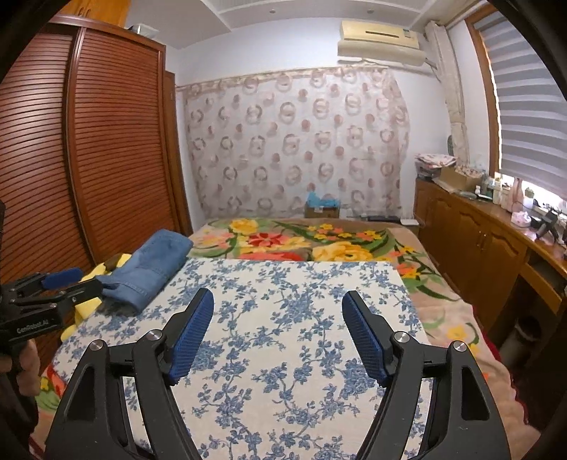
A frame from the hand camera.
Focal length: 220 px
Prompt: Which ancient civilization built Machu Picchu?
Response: The Inca.

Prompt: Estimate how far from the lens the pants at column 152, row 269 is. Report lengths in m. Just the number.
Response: 0.446

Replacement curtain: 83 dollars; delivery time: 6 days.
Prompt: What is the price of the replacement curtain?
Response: 83 dollars.

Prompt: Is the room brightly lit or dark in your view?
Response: Brightly lit.

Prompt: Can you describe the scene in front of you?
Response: I'm looking at a bedroom with a large surface covered in floral fabric in front of me, with folded blue and yellow cloth items on its left side. There is a brown louvered wardrobe on the left, a patterned curtain with an air conditioner above it at the back, and a wooden cabinet with assorted items under a window on the right. My black gripper fingers are visible at the bottom.

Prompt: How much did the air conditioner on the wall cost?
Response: I can't tell from the photo.

